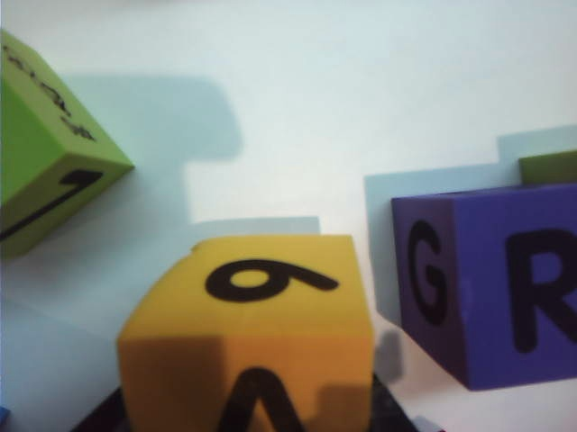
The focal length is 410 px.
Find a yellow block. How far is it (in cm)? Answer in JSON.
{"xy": [249, 339], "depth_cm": 7.6}
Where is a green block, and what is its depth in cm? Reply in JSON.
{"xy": [60, 159], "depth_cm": 9.6}
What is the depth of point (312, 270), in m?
0.10
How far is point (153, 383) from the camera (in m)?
0.08
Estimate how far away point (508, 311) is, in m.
0.10
